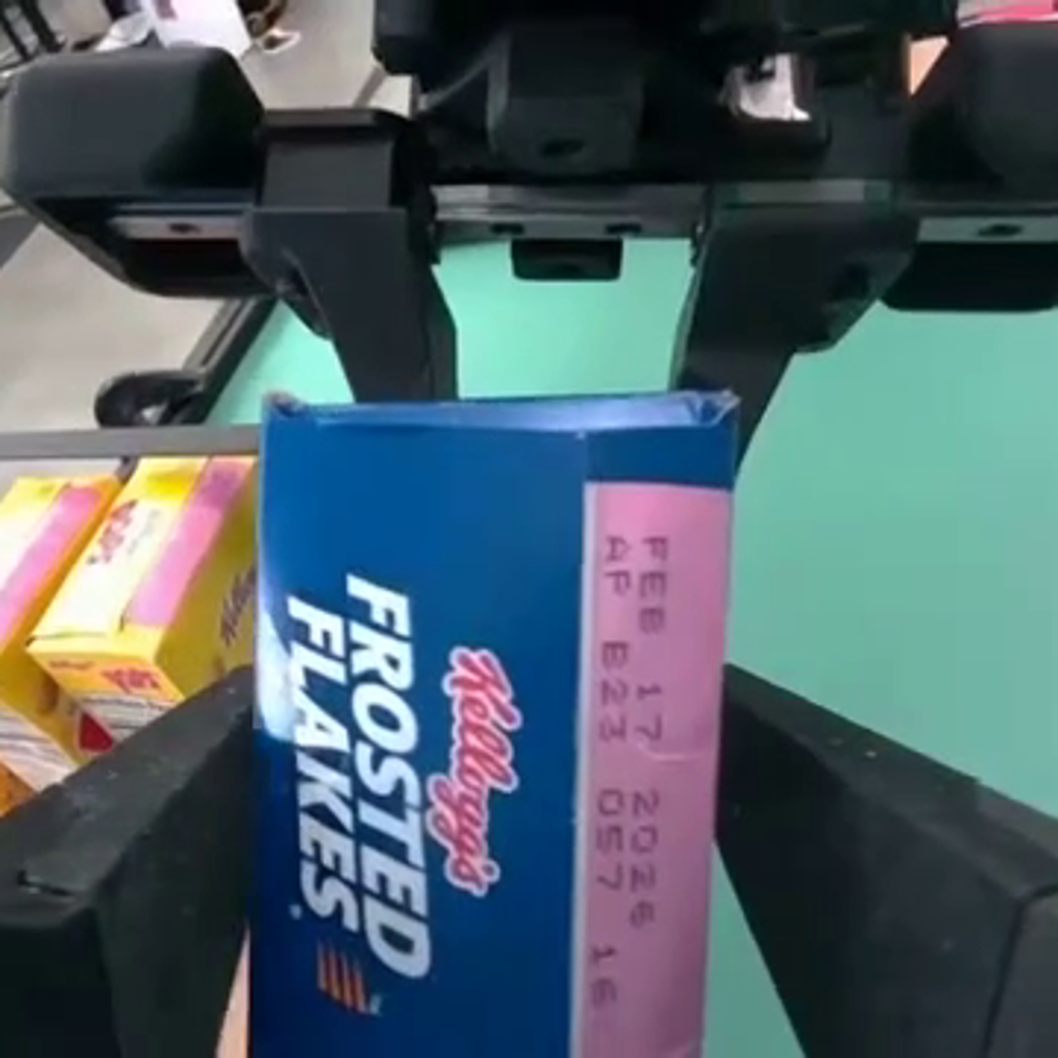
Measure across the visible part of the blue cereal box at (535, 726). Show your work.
Physical size ≈ 4.1 cm
Opposite edges: (258, 721), (717, 730)
Apparent size = √((717 - 258)² + (730 - 721)²) = 459 px
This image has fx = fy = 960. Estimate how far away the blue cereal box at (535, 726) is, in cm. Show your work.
Depth = focal length × physical size / apparent size = 960 × 4.1 / 459 = 8.6 cm
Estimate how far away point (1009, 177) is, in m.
0.131
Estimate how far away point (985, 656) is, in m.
0.322
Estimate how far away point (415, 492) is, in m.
0.081
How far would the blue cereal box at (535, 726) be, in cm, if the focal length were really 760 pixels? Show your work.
Depth = focal length × physical size / apparent size = 760 × 4.1 / 459 = 6.8 cm
